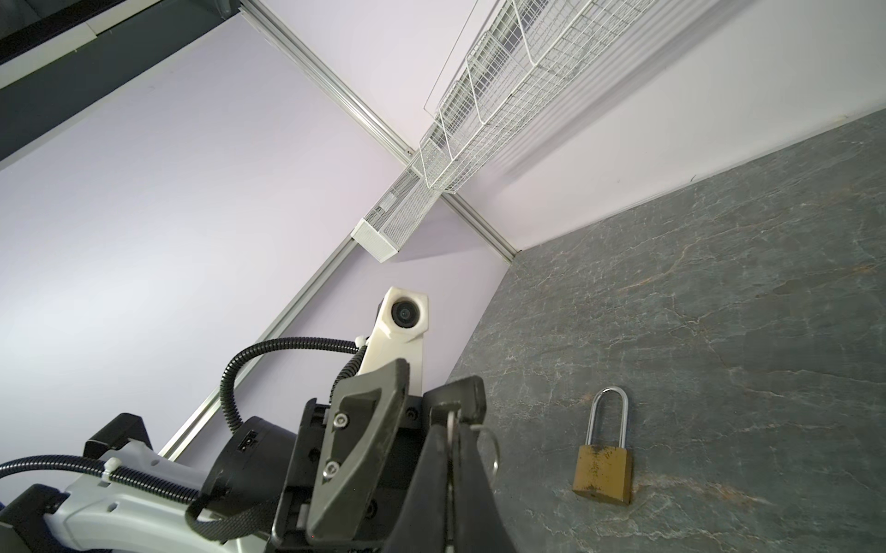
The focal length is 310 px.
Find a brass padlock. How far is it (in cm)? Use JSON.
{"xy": [603, 471], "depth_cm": 31.0}
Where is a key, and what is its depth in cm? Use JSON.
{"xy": [451, 433], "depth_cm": 8.8}
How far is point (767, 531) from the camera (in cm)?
21.3
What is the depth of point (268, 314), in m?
0.688
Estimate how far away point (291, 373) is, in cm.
67.9
